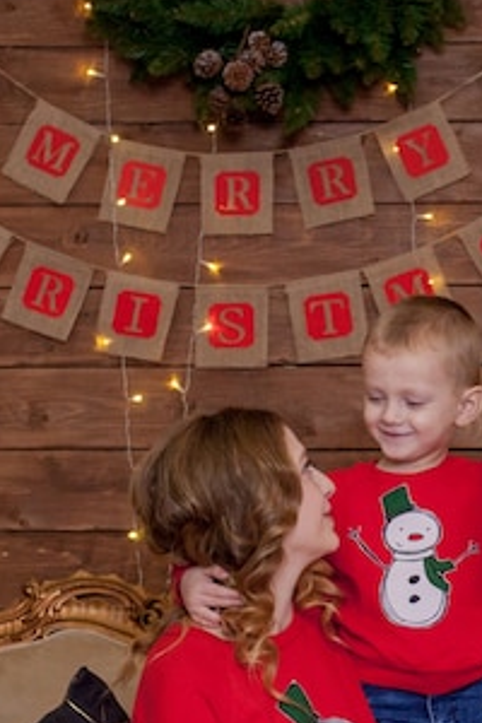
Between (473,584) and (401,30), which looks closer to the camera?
(473,584)

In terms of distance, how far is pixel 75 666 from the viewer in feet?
9.52

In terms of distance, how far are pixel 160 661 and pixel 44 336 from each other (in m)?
1.45

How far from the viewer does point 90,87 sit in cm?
343

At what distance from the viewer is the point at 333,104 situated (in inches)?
132

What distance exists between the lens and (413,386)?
2480mm

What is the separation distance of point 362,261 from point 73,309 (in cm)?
59

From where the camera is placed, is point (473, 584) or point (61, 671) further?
point (61, 671)

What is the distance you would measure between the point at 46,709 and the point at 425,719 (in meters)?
0.80

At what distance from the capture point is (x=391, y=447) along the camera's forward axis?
250 cm

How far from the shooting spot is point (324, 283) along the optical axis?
10.9 ft

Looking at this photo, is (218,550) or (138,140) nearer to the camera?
(218,550)

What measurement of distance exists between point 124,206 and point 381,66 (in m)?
0.59

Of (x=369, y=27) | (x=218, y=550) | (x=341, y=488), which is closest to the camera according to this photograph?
(x=218, y=550)

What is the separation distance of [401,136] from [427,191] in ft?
0.40

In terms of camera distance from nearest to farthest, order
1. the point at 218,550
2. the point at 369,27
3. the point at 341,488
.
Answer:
the point at 218,550 < the point at 341,488 < the point at 369,27

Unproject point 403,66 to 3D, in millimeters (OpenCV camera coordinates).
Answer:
(319, -576, 3260)

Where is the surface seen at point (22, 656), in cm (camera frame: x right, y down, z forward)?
(-39, 52, 291)

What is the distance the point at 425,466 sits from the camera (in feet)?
8.31

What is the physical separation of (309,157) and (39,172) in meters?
0.55

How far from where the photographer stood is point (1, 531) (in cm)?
338

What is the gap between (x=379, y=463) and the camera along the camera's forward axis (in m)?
2.61

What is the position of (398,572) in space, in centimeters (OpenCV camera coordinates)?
(23, 31, 242)
